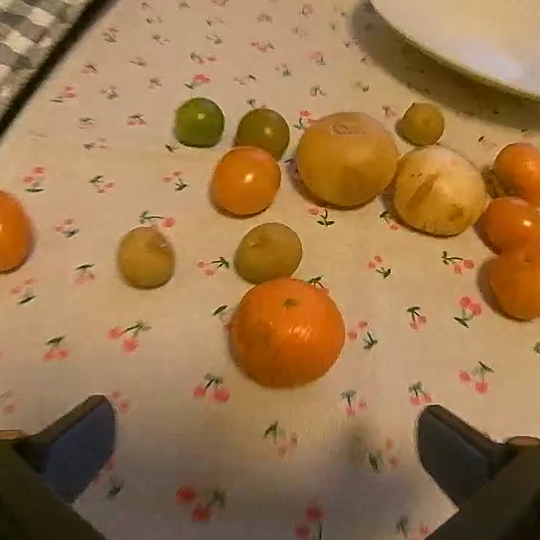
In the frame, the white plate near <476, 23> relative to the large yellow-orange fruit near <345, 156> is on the right.
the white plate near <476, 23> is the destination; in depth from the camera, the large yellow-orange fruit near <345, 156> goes farther
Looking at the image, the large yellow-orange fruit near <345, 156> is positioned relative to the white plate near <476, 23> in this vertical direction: down.
